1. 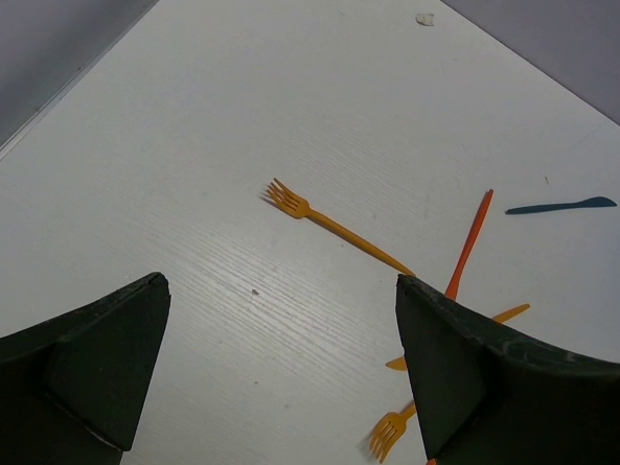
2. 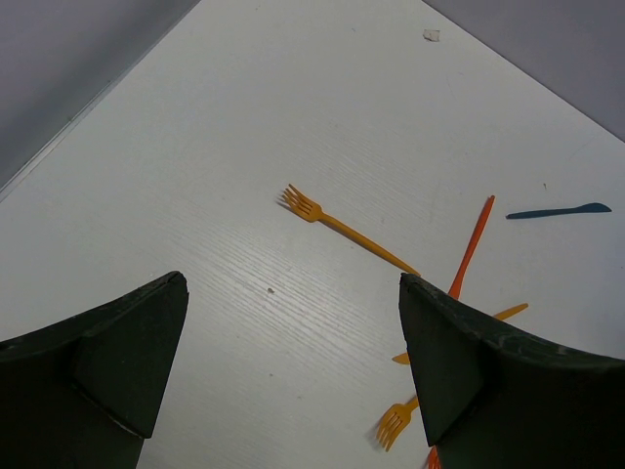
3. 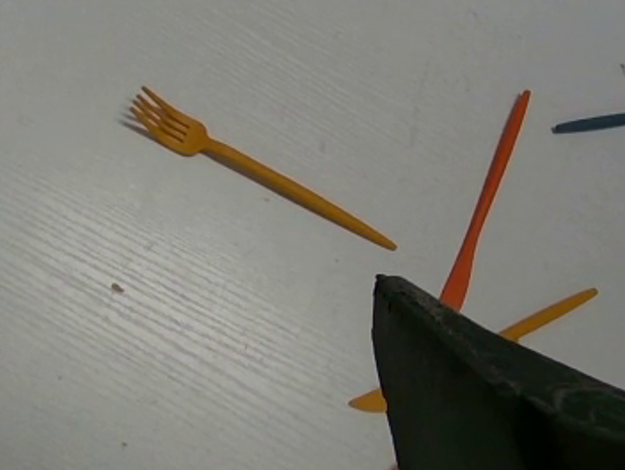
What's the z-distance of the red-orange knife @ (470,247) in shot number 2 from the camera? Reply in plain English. I'd say 18.0 in.
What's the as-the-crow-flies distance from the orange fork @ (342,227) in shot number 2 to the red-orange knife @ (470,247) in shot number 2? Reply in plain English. About 6.5 in apart.
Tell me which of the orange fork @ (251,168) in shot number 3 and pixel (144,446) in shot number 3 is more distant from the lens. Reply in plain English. The orange fork @ (251,168) in shot number 3.
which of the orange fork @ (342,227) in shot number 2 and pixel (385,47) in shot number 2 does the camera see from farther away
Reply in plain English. Looks like pixel (385,47) in shot number 2.
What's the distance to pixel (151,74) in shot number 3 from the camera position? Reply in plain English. Close to 15.6 in.
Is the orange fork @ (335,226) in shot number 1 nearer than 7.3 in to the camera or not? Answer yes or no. No
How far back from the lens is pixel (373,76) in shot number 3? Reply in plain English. Looks like 18.0 in.
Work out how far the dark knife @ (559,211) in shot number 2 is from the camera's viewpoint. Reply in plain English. It's about 20.2 in away.
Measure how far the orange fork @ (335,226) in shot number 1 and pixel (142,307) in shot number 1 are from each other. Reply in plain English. Somewhere around 12.2 in.
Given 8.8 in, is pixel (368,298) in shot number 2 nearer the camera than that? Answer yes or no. No
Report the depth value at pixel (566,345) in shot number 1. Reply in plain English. Roughly 18.3 in from the viewpoint.
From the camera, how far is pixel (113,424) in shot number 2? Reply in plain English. 3.7 in or so.
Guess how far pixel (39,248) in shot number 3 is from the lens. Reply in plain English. Approximately 13.7 in.
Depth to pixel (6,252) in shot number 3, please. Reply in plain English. 13.4 in.
